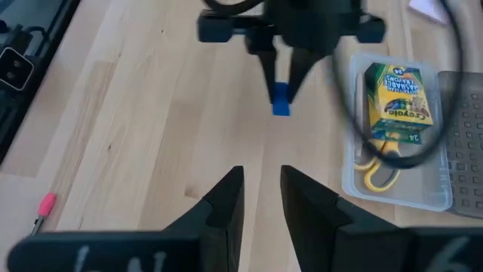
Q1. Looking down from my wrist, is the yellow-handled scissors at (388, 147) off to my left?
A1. No

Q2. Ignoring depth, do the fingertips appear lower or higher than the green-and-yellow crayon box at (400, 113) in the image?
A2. In the image, the fingertips appear lower than the green-and-yellow crayon box at (400, 113).

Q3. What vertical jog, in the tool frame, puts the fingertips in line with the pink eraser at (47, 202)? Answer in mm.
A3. Go 126 millimetres down.

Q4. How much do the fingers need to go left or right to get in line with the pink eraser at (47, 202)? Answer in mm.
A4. Maybe 249 millimetres left.

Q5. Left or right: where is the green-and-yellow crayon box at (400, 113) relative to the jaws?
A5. I'd say right.

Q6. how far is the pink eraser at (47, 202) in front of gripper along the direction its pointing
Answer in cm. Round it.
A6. 15 centimetres.

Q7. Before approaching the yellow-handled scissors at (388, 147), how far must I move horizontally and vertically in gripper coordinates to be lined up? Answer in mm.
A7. Move 199 millimetres right and 82 millimetres down.

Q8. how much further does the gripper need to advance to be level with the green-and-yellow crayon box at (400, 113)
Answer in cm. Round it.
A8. Roughly 23 centimetres.

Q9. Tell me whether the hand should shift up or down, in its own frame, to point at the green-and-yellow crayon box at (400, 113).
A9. Move the gripper down.

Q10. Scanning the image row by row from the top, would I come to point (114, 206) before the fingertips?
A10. No.

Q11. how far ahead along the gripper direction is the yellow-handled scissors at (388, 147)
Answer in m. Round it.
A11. It's 0.22 metres.

